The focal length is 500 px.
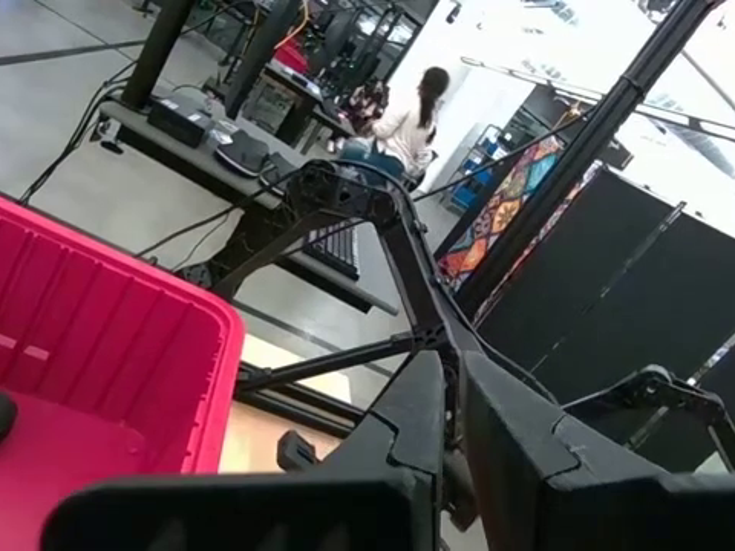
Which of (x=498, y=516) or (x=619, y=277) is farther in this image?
(x=619, y=277)

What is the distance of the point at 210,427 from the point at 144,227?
2656 mm

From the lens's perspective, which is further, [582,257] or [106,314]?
[582,257]

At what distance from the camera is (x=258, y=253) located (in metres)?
0.633

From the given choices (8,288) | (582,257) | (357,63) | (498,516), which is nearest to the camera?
(498,516)

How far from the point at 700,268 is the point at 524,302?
127.3 cm

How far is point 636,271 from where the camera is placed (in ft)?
9.702

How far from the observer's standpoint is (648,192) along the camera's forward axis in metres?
3.131

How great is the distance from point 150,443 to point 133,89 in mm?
815

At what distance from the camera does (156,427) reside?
574 mm

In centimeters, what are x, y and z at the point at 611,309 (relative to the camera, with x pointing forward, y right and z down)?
(299.4, 153.3, 21.6)

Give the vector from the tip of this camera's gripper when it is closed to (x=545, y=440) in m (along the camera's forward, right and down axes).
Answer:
(-0.043, 0.006, 0.002)

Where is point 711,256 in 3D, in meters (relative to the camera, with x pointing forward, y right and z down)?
(2.594, 1.906, -0.107)

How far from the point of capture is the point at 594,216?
3431 mm

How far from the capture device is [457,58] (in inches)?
208.56

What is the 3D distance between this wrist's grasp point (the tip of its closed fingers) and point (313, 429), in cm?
73.5

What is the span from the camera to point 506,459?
73 millimetres

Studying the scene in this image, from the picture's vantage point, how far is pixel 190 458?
0.382m

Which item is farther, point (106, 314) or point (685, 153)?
point (685, 153)

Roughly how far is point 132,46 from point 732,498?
6102 mm

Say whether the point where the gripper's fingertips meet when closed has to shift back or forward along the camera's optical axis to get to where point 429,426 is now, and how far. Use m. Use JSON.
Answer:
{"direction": "back", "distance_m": 0.038}

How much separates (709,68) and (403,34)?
287.8 centimetres

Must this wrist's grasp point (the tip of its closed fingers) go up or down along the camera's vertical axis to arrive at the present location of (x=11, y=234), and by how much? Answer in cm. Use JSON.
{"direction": "up", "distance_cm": 5.8}

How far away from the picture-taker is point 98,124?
1105mm

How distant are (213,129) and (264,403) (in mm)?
708

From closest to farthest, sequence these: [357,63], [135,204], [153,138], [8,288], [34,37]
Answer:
[8,288], [153,138], [135,204], [34,37], [357,63]

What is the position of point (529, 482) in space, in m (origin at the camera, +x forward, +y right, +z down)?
(0.063, 0.021, 0.027)
